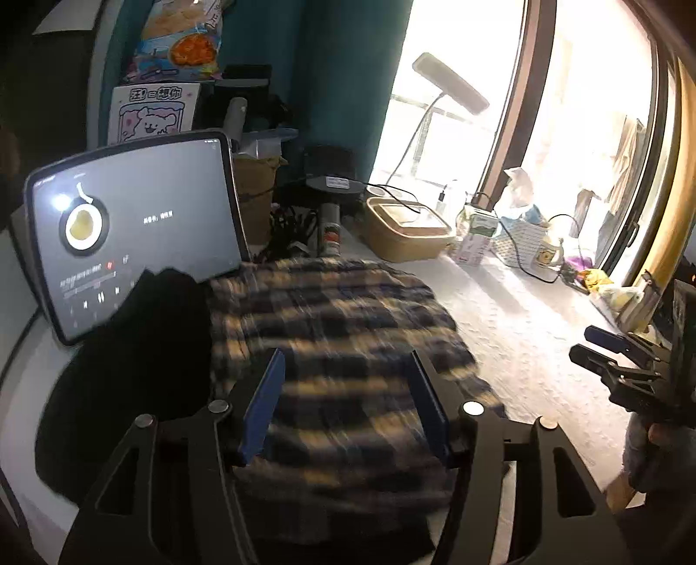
Let me know the depth of the spot at (346, 477). Round it.

approx. 11 centimetres

Which is the closer of the two, the spot at (419, 503) or the spot at (366, 120)?

the spot at (419, 503)

Let me know how far beyond the spot at (386, 300) the spot at (490, 300) sits along the viewing direction. Round it.

approx. 16 centimetres

how much farther is the spot at (239, 70) compared to the spot at (178, 222)
Round it.

approx. 8 centimetres

